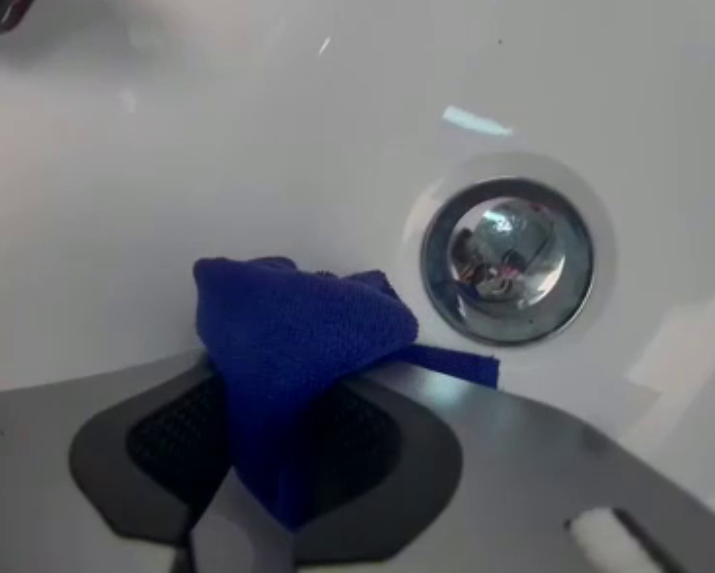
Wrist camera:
**Question:** Length of the straight line joining the surface at (429, 392) and the surface at (369, 359)?
**Answer:** About 1.9 cm

**Question:** Measure the straight-line distance from the surface at (178, 369) to the surface at (386, 324).
**Answer:** About 6.4 cm

**Question:** Range to the surface at (386, 324)?
**Answer:** About 9.3 cm

**Question:** Where along the depth axis is the surface at (178, 369), counting from the camera?
**Answer:** About 7.9 cm

**Question:** Determine the distance from the surface at (375, 308) to the surface at (441, 384).
**Answer:** About 2.8 cm

